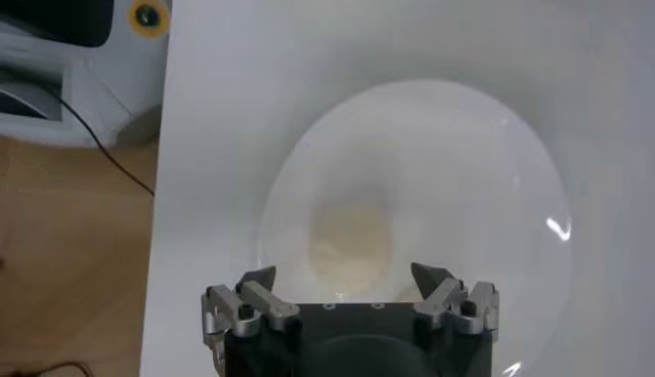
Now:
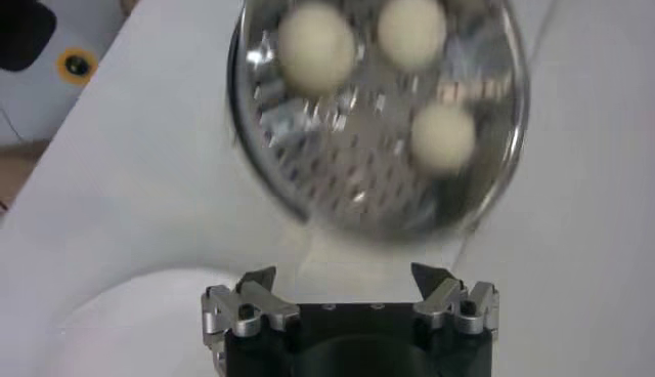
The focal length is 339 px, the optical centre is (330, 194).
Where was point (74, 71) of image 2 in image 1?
[146, 22]
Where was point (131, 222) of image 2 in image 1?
[298, 56]
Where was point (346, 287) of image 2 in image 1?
[578, 76]
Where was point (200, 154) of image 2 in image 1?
out of view
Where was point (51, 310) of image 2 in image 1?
[254, 184]
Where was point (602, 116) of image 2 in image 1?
out of view
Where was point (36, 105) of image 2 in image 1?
[129, 73]
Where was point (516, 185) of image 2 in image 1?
out of view
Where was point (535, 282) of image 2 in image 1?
out of view
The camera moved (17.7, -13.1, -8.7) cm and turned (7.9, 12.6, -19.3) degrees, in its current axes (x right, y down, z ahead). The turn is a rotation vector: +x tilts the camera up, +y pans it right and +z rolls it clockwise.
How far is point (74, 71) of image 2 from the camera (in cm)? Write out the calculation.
Match in image 1: (146, 22)
Lens distortion: small
Without the rotation = (146, 22) rotated by (-7.9, -12.6, 19.3) degrees = (124, -7)
Disparity in y = -7 - 71 = -78 px
Pixels from centre = -7 - 194 = -201 px
Depth = (focal length × move down - pixels from centre × move ahead) / disparity = (339 × (-13.1) - (-201) × (-8.7)) / (-78) = (-4440.9 - 1748.7) / (-78) = -6189.6 / (-78) = 79.4 cm
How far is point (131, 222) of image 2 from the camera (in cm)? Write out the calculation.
Match in image 1: (298, 56)
Lens distortion: small
Without the rotation = (298, 56) rotated by (-7.9, -12.6, 19.3) degrees = (265, 89)
Disparity in x = 265 - 131 = 134 px
Pixels from centre = 265 - 330 = -65 px
Depth = (focal length × move right - pixels from centre × move ahead) / disparity = (339 × 17.7 - (-65) × (-8.7)) / 134 = (6000.3 - 565.5) / 134 = 5434.8 / 134 = 40.6 cm
